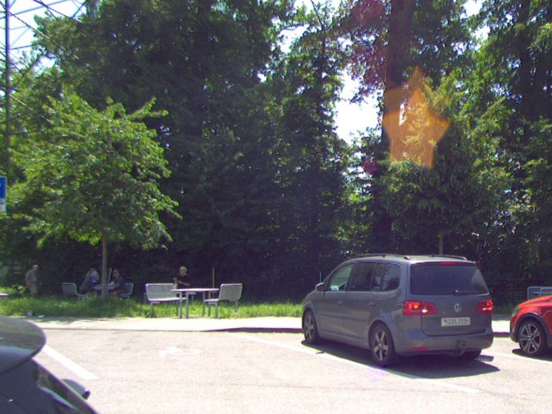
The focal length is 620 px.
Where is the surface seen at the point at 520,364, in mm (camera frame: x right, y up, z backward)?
(3595, -2220, -8661)

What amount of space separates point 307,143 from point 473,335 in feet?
61.7

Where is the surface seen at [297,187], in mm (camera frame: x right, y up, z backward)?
(1030, 858, -28350)

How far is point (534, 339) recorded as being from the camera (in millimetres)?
9652

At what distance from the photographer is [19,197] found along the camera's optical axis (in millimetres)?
32733

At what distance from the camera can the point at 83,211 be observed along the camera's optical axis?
18177 mm

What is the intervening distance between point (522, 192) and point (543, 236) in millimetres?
3590

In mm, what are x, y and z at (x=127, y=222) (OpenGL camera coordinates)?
(-4246, -469, -19033)

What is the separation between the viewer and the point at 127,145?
65.2ft

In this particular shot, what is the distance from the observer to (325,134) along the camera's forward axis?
27.1 m

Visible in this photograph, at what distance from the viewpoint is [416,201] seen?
1774cm

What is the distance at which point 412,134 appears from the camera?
1867 centimetres

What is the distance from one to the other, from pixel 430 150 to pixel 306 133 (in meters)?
9.29

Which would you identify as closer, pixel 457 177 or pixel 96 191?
pixel 457 177

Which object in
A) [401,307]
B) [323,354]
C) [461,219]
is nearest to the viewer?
[401,307]

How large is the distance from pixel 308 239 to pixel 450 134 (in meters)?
11.6

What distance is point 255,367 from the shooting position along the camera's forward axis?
8.75 metres

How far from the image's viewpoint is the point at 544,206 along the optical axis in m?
23.4

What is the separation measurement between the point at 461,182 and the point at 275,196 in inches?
450

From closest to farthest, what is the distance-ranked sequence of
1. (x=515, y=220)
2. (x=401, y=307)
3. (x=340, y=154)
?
(x=401, y=307)
(x=515, y=220)
(x=340, y=154)

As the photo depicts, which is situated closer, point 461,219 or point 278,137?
point 461,219

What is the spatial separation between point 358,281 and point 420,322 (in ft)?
5.70
